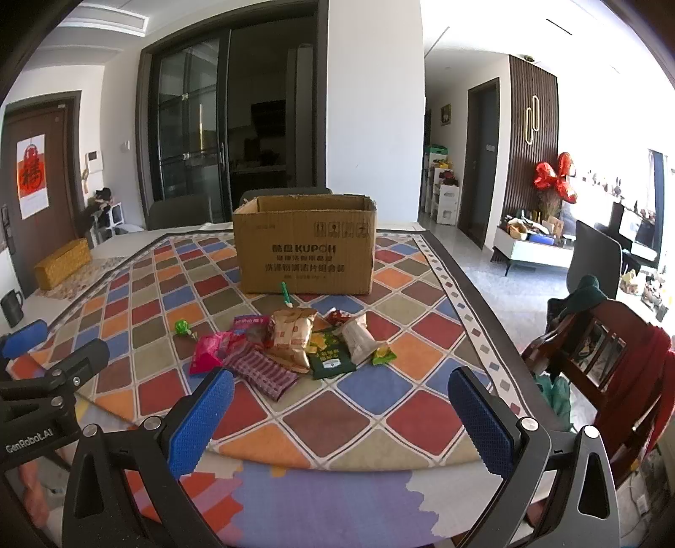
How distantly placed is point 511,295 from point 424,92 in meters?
1.687

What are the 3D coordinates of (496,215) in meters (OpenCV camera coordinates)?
(1.645, -0.793, 2.328)

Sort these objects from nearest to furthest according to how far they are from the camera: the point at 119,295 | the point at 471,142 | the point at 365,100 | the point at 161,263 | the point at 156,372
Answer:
1. the point at 156,372
2. the point at 119,295
3. the point at 161,263
4. the point at 365,100
5. the point at 471,142

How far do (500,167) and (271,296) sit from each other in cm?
274.5

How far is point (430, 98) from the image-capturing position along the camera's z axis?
12.214ft

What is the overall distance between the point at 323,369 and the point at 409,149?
1.518m

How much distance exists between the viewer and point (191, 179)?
1.628 metres

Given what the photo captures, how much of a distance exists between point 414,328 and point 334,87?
1519mm

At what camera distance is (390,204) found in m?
1.577

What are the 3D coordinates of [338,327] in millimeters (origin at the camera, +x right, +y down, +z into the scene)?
(-4, 49, 341)

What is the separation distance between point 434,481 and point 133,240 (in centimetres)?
121.3

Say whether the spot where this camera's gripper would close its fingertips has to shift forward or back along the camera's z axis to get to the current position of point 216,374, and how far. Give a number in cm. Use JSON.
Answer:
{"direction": "back", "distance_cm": 3.4}

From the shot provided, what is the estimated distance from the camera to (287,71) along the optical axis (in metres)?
1.334

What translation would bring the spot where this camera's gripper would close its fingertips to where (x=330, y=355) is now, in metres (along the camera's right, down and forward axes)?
(-0.015, 0.043, 0.182)

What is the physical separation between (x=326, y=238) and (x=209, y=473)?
13.71 inches

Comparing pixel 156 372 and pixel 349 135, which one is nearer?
pixel 156 372

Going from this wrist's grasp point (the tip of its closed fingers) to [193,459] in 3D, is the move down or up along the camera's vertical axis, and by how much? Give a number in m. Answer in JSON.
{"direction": "down", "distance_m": 0.019}

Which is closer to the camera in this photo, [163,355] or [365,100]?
[163,355]

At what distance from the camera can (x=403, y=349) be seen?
0.336 m

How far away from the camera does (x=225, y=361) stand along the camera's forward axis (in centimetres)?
29.4

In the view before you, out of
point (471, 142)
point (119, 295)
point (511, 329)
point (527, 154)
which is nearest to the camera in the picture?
point (119, 295)

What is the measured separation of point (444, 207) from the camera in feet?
11.205

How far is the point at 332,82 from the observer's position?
3.881 feet

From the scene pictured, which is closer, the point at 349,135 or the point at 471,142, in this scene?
the point at 349,135

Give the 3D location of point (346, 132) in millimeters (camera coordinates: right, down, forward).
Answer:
(34, -947, 1352)

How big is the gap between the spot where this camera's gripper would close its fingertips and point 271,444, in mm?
150

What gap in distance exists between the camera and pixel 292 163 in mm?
1683
